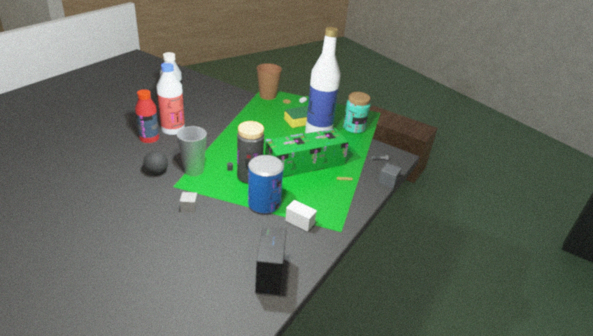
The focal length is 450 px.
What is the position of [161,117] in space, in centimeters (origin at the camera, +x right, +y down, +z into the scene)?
(-36.2, -13.6, 120.5)

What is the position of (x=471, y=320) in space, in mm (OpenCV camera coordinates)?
(715, 624, 1837)

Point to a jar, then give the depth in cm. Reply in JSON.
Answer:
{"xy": [248, 147], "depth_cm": 100.7}

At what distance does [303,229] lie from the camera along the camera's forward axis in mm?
956

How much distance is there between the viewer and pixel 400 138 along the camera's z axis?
2497 millimetres

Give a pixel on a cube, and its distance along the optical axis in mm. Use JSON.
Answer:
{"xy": [389, 175], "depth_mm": 1092}

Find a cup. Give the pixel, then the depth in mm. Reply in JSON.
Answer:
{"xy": [192, 149], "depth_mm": 1024}

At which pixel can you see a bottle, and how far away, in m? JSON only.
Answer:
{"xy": [324, 87], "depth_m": 1.167}

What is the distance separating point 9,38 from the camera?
129.1cm

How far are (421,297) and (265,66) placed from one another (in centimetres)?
118.0

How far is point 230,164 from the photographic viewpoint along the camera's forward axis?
1100mm

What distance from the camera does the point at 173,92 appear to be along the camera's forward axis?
115.5cm

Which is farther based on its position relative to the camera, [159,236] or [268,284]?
[159,236]

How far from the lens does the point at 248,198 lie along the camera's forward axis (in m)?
0.990

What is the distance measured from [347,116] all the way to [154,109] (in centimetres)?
52.6

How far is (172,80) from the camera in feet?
3.772

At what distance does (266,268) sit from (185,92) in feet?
2.740

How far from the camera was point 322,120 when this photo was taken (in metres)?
1.223

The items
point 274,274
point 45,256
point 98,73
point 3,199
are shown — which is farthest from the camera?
point 98,73

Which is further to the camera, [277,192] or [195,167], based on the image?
[195,167]

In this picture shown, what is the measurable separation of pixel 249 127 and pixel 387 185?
1.211ft
